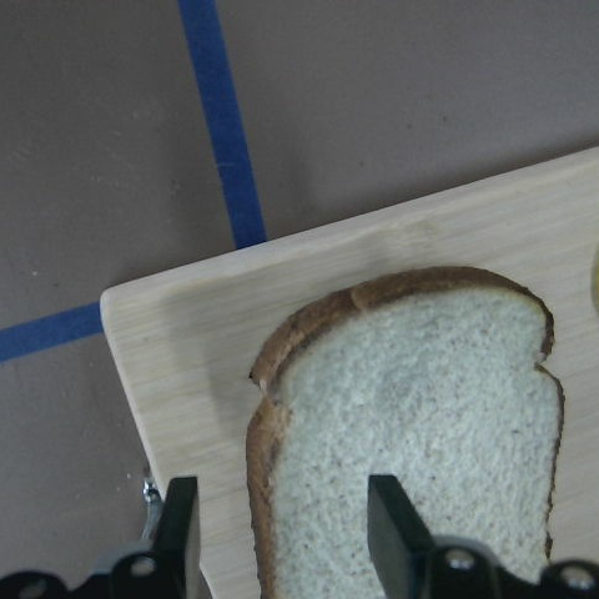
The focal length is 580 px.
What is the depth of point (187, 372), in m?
0.17
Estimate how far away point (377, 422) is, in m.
0.18
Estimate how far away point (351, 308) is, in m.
0.16
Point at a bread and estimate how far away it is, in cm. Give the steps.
Position in the image: (407, 374)
Edge pixels: (248, 450), (561, 415)
Size in the image = √((561 - 248)² + (450 - 415)²) = 315 px
Real size ≈ 10.2 cm
Depth = focal length · real size / size in the image = 580 · 10.2 / 315 = 18.8 cm
